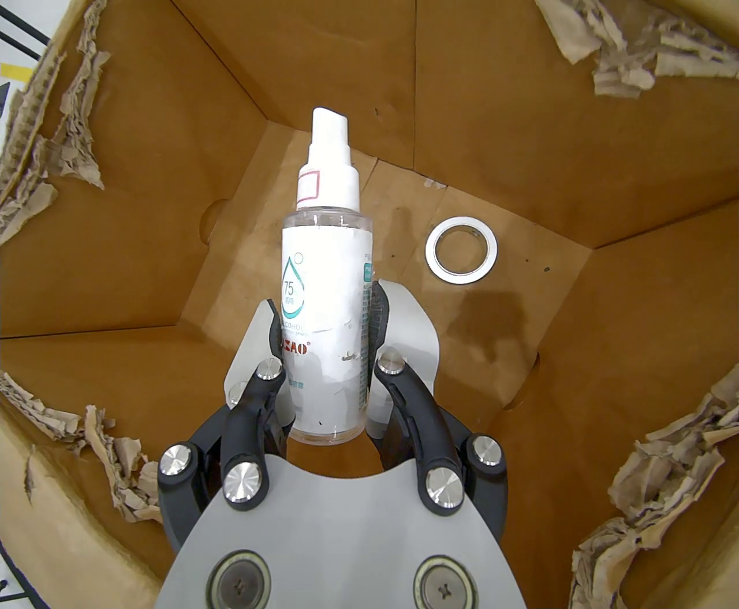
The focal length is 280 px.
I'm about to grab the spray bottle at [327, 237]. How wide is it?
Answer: The spray bottle at [327, 237]: about 3.0 centimetres.
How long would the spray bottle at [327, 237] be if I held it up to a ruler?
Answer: It's about 11.6 centimetres long.
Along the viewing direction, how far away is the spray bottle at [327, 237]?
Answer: Approximately 8.7 centimetres.
